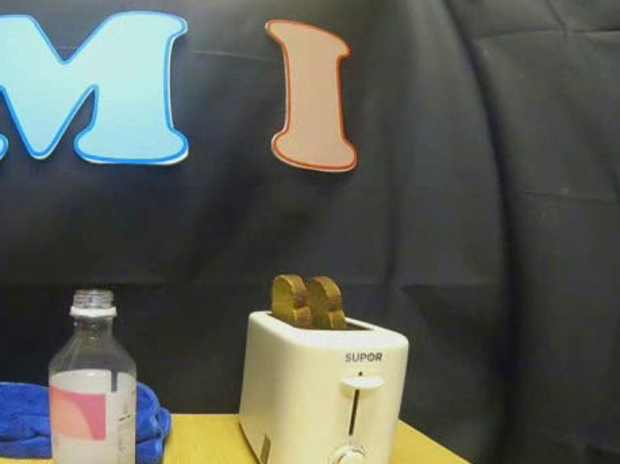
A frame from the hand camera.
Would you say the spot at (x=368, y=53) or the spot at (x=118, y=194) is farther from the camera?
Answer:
The spot at (x=368, y=53)
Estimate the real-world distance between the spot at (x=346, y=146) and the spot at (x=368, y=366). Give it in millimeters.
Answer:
Around 383 millimetres
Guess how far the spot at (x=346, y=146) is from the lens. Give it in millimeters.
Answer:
Around 592 millimetres
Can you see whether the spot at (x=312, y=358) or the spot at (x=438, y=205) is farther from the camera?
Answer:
The spot at (x=438, y=205)
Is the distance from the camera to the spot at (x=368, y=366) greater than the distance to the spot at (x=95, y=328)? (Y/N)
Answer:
Y
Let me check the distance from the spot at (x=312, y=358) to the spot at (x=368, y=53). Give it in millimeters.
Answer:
Around 570 millimetres
